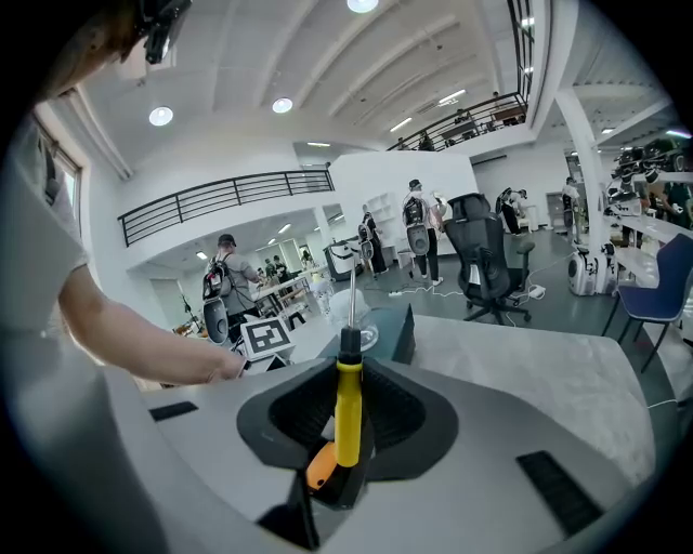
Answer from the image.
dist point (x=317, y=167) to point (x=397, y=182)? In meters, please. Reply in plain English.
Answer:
From point (x=317, y=167) to point (x=397, y=182) it is 3.10 metres.
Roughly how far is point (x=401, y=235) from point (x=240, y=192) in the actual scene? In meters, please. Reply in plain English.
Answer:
The direct distance between point (x=401, y=235) and point (x=240, y=192) works out to 4.31 metres.
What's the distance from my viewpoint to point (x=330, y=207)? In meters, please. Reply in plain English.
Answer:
Relative to the camera, point (x=330, y=207) sits at a depth of 5.17 metres.
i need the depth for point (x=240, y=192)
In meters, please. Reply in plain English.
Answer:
The z-distance from the camera to point (x=240, y=192) is 3.49 metres.
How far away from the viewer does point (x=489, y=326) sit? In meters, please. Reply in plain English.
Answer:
The camera is separated from point (x=489, y=326) by 0.38 metres.
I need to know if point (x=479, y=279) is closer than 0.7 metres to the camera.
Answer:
No.
